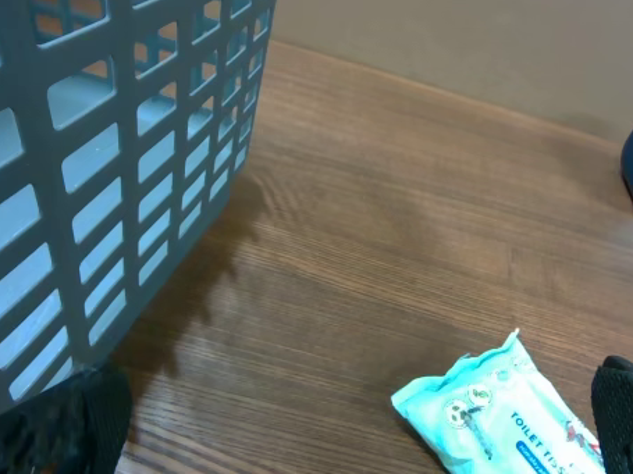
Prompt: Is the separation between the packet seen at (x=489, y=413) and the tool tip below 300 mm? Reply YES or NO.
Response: YES

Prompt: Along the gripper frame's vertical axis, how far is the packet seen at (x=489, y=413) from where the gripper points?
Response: down 112 mm

